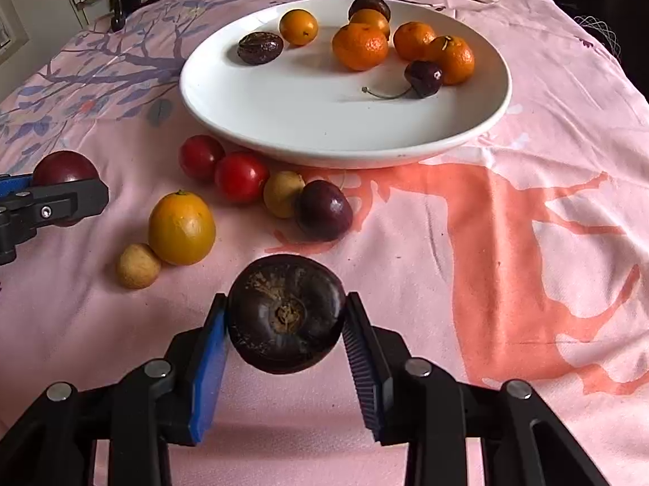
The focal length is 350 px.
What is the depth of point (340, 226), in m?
0.17
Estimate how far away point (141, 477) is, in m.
0.04
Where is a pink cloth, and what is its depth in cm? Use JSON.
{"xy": [552, 252], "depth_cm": 15.0}
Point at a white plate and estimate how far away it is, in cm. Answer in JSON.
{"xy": [298, 108], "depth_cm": 24.2}
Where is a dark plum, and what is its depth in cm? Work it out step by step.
Position in the image: (286, 301)
Edges: (226, 309), (342, 319)
Size in pixels = √((342 - 226)² + (319 - 309)²) = 116 px
Actual size ≈ 3.8 cm
Depth = focal length · actual size / size in pixels = 350 · 3.8 / 116 = 11.5 cm
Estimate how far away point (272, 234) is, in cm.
18.7
